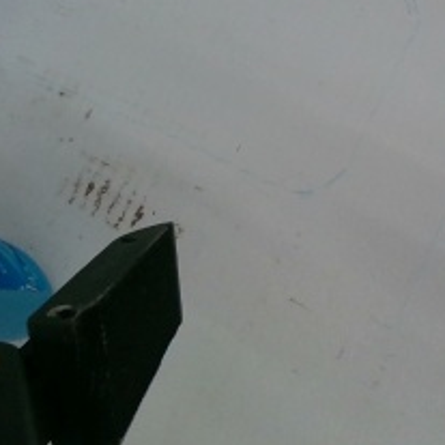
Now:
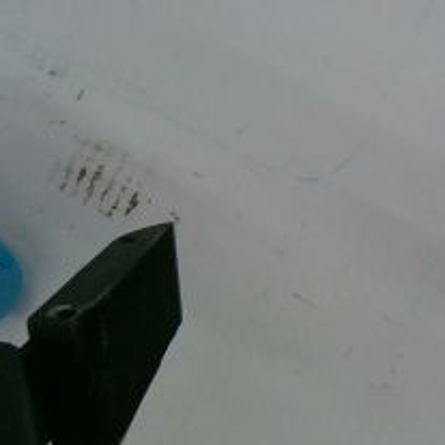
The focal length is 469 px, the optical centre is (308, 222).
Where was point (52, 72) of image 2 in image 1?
[61, 92]
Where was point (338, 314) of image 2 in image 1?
[332, 317]
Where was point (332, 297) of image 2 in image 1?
[325, 301]
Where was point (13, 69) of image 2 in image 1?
[24, 90]
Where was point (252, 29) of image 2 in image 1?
[250, 53]
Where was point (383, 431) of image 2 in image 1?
[375, 425]
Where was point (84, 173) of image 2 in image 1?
[92, 187]
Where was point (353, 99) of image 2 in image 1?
[344, 118]
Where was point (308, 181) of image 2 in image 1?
[303, 194]
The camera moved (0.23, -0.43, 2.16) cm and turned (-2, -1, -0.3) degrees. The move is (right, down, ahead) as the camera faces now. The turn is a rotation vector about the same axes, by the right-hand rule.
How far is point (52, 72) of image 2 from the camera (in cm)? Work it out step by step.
Match in image 1: (61, 92)
Lens distortion: small
Without the rotation = (61, 92) rotated by (2, 1, 0.3) degrees = (70, 74)
Disparity in x = 70 − 52 = 18 px
Pixels from centre = 70 − 308 = -238 px
Depth = (focal length × move right − pixels from centre × move ahead) / disparity = (469 × 0.23 − (-238) × 2.16) / 18 = (107.87 − (-514.08)) / 18 = 621.95 / 18 = 34.6 cm
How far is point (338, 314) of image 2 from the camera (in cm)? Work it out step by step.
Match in image 1: (332, 317)
Lens distortion: small
Without the rotation = (332, 317) rotated by (2, 1, 0.3) degrees = (340, 300)
Disparity in y = 300 − 314 = -14 px
Pixels from centre = 300 − 222 = 78 px
Depth = (focal length × move down − pixels from centre × move ahead) / disparity = (469 × (-0.43) − 78 × 2.16) / (-14) = (-201.67 − 168.48) / (-14) = -370.15 / (-14) = 26.4 cm
